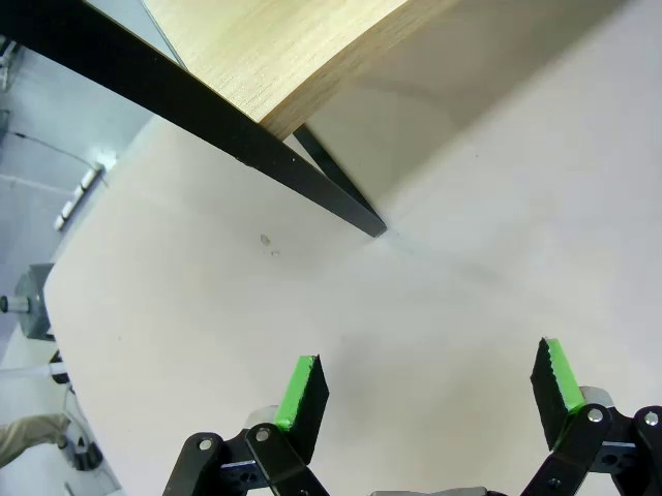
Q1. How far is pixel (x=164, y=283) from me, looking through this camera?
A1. 24.2 centimetres.

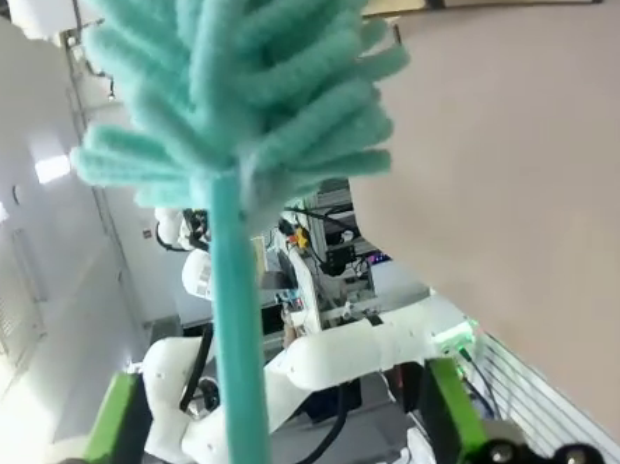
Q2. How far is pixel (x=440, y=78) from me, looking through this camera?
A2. 60.1 centimetres.

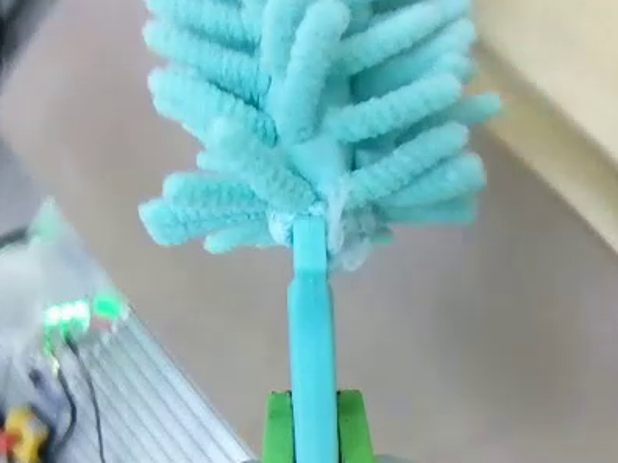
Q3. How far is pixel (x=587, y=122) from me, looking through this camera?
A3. 29.3 centimetres.

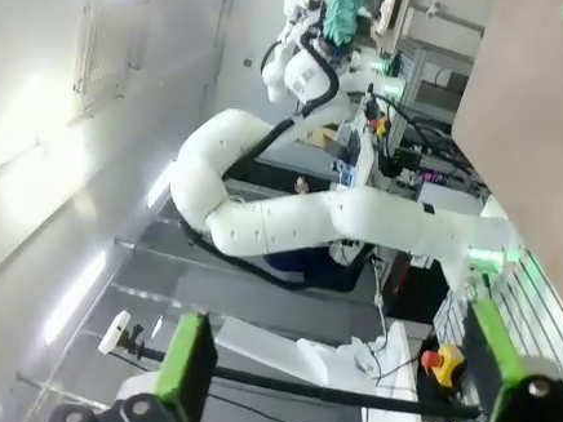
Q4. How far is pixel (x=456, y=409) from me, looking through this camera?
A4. 68.4 centimetres.

